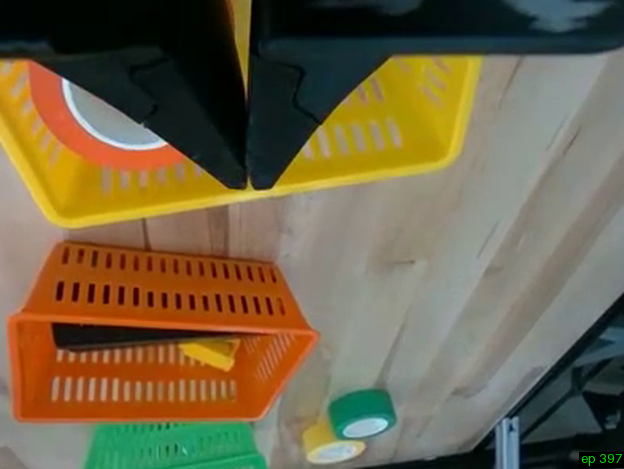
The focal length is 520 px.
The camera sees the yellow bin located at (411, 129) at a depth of 0.202 m.
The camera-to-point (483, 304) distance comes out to 0.398 m.
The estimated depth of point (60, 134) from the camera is 0.161 m.
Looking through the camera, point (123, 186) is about 0.189 m away.
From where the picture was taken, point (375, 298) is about 0.362 m away.
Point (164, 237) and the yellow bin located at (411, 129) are 0.146 m apart.
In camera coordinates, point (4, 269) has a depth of 0.272 m.
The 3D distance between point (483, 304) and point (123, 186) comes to 0.297 m.
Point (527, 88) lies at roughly 0.250 m from the camera.
